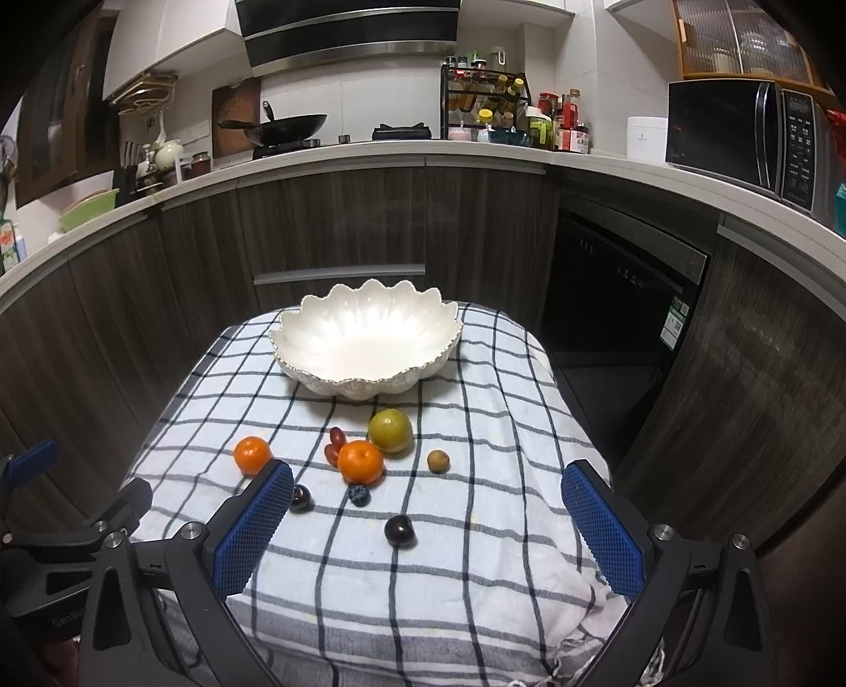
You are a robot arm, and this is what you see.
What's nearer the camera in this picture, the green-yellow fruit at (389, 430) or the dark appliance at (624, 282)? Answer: green-yellow fruit
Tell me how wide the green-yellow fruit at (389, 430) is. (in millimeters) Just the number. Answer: 46
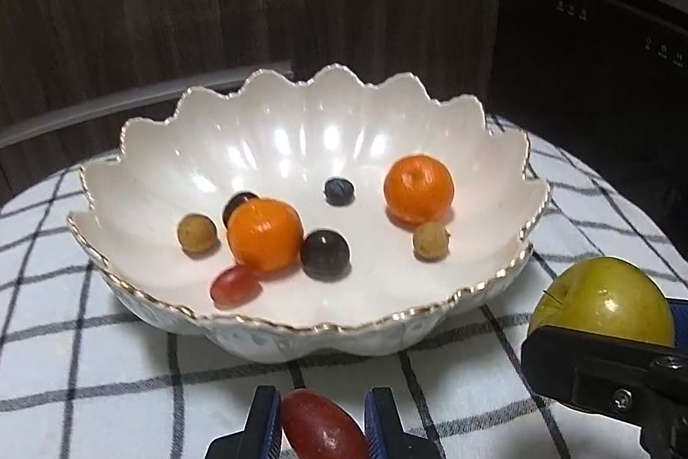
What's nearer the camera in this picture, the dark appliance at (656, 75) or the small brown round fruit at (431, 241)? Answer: small brown round fruit
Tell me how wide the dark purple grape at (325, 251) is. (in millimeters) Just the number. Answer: 28
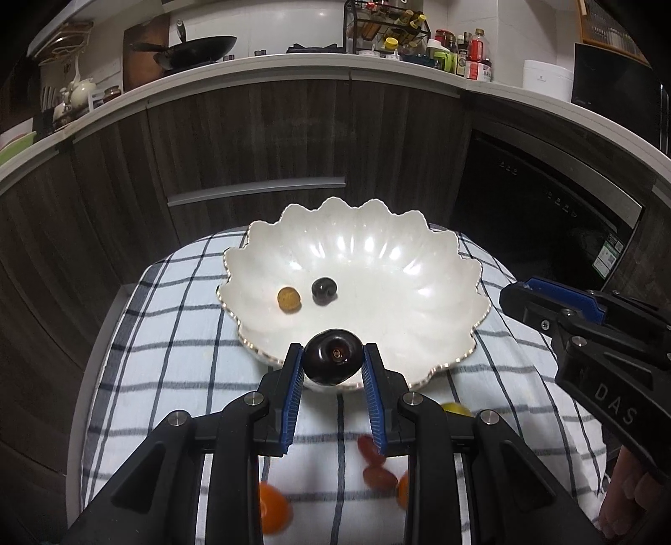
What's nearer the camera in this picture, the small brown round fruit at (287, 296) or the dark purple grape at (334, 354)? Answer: dark purple grape
